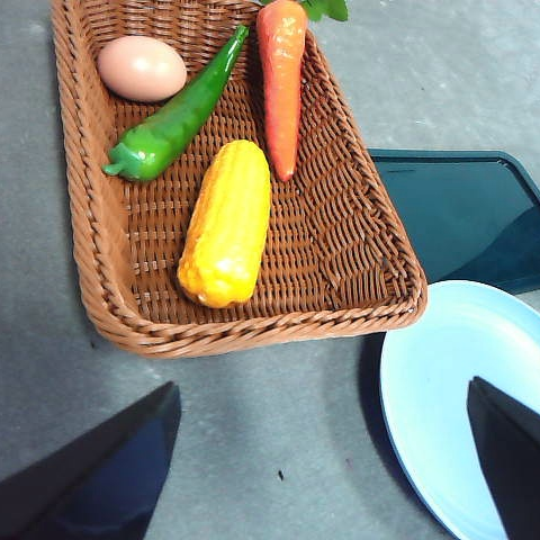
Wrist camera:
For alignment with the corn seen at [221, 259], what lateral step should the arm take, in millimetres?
Left: 58 mm
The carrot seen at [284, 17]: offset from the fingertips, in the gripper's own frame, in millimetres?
Left: 34 mm, up: 116 mm, forward: 338 mm
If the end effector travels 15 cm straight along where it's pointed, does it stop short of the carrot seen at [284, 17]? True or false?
True
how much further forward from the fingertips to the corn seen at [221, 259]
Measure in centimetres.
15.9 cm
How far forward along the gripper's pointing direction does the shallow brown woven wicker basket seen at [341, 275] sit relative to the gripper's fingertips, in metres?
0.227 m
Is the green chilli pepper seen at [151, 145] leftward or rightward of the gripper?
Left
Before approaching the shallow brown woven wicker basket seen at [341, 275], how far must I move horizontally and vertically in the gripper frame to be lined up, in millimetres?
Right: 10 mm, down: 57 mm
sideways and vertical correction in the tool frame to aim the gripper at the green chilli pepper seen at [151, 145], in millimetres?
Left: 110 mm, up: 32 mm
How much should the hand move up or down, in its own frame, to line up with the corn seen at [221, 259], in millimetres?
Down: 21 mm
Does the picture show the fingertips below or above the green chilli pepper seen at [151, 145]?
Below
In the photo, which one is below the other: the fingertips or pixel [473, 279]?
The fingertips
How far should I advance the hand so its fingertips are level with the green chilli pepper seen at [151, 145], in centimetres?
22.3 cm
